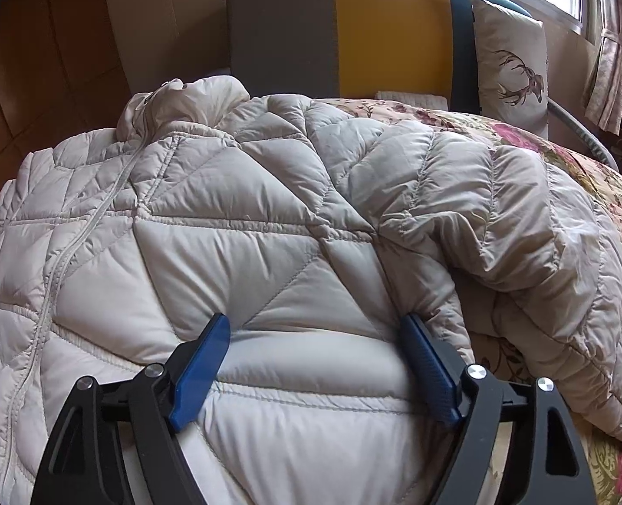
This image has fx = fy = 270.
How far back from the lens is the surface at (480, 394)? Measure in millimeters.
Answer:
Approx. 52 millimeters
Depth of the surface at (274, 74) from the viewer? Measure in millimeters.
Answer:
Approx. 752 millimeters
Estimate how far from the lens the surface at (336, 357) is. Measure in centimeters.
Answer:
Approx. 9.3 centimeters
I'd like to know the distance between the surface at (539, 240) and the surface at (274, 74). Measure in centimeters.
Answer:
Approx. 92.5 centimeters
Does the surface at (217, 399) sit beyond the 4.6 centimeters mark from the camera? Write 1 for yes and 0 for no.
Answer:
1
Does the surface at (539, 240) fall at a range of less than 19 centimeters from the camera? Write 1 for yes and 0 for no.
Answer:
1
